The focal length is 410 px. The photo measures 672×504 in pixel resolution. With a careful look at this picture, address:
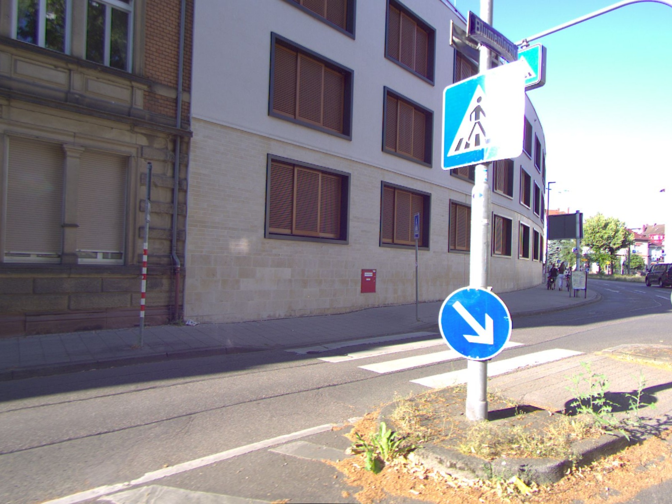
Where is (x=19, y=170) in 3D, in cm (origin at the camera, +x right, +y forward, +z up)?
(-575, 731, 143)

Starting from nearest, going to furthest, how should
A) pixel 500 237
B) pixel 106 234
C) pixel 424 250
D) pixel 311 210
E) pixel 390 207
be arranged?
pixel 106 234, pixel 311 210, pixel 390 207, pixel 424 250, pixel 500 237

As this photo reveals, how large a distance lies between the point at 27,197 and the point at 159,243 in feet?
8.07

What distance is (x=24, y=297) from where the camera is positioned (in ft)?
23.5

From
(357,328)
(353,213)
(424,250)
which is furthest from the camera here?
(424,250)

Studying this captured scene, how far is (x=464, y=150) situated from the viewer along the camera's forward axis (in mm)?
3735

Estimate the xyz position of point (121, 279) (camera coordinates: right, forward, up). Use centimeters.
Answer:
(-434, 818, -52)

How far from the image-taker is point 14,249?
288 inches

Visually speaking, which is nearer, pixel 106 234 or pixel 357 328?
pixel 106 234

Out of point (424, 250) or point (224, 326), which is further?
point (424, 250)

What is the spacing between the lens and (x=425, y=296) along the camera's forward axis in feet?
51.4

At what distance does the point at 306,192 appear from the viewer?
11606 mm

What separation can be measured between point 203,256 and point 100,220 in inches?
86.7

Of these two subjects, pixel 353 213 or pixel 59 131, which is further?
pixel 353 213

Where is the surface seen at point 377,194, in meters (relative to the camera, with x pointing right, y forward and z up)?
(1.34, 13.52, 1.79)

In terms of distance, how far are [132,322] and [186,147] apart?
3.80m

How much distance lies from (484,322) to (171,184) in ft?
24.6

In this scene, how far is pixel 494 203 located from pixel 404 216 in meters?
8.04

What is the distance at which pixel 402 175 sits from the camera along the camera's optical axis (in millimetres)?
14513

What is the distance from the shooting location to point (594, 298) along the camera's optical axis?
64.0ft

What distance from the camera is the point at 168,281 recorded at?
8772 mm

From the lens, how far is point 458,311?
11.9 ft

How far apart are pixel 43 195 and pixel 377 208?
9.06 m
